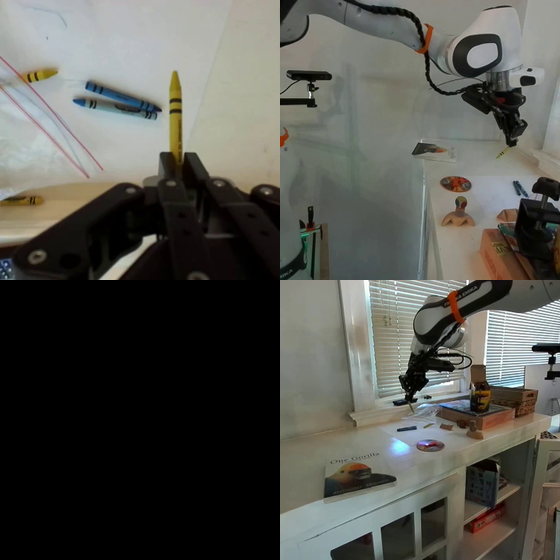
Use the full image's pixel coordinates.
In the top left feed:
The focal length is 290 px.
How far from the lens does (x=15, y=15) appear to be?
0.227 m

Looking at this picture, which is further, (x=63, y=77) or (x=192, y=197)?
(x=63, y=77)

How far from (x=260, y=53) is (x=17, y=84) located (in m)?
0.236

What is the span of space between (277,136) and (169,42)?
196 mm

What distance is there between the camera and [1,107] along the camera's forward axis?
0.911ft

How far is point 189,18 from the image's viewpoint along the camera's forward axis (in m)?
0.252

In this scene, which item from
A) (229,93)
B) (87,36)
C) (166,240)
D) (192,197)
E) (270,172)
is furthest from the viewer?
(270,172)

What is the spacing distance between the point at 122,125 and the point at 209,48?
11.8cm

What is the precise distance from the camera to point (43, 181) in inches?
13.61

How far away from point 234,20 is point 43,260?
0.832ft

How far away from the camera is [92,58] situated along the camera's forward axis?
261 mm

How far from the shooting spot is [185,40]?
0.265 m

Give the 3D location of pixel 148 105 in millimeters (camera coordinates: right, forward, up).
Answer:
(8, 296, 36)

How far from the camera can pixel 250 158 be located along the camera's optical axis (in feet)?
1.259

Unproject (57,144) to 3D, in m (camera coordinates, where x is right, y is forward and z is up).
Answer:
(-0.094, 0.318, -0.005)

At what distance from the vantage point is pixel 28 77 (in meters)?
0.260

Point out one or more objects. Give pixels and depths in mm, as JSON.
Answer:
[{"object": "white paper", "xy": [146, 46], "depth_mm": 263}, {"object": "yellow crayon", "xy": [175, 116], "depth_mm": 165}]

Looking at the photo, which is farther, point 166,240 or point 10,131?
point 10,131
